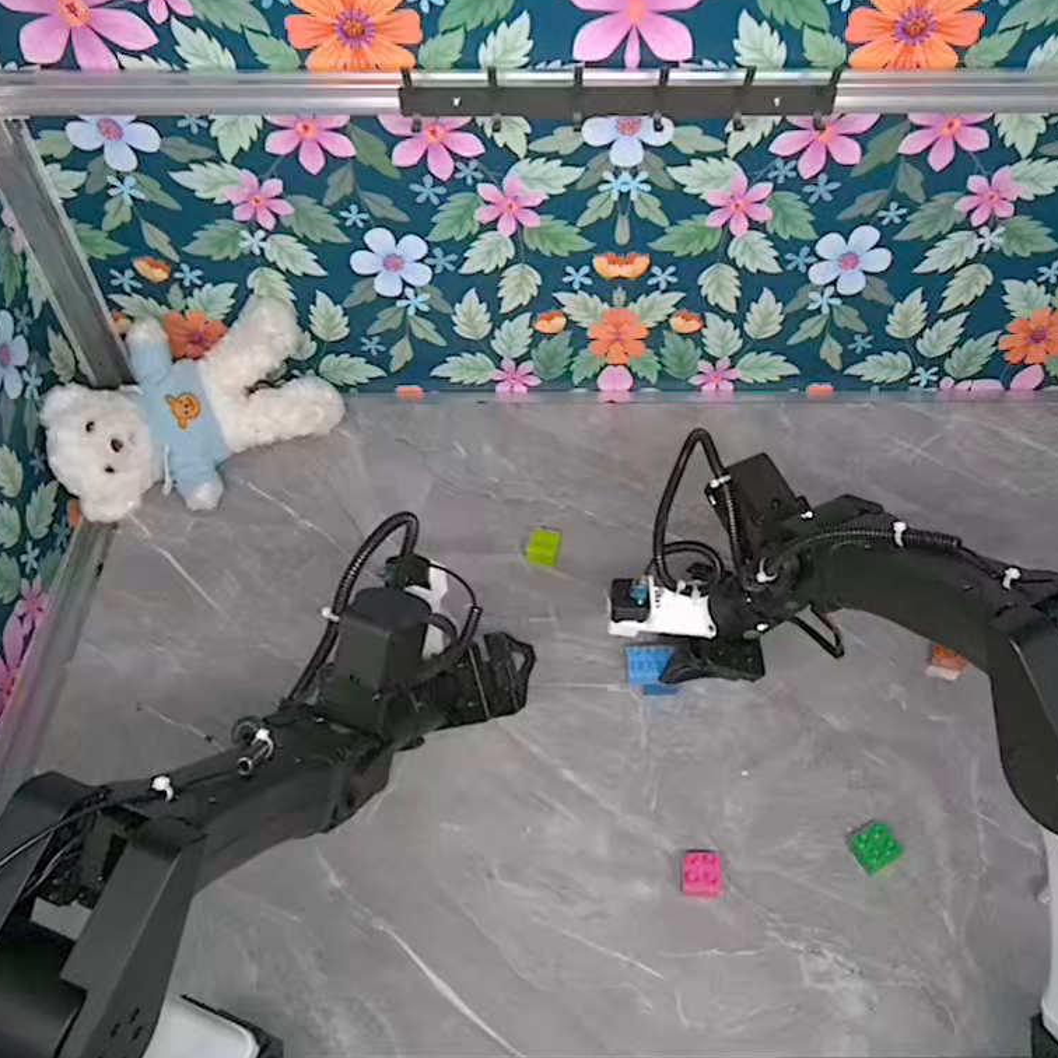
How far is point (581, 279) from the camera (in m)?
1.143
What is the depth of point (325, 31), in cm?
91.6
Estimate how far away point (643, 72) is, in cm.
94.7
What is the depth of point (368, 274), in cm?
112.7
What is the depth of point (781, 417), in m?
1.218
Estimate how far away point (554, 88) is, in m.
0.934
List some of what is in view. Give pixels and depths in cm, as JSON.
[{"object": "black hook rail", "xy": [427, 94], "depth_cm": 93.0}, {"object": "pink lego brick", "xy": [700, 868], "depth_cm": 85.9}, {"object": "white teddy bear blue shirt", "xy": [178, 419], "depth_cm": 109.7}]
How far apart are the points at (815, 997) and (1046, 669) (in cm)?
41.0
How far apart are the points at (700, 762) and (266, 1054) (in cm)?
43.8
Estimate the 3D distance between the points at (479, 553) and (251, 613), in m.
0.239
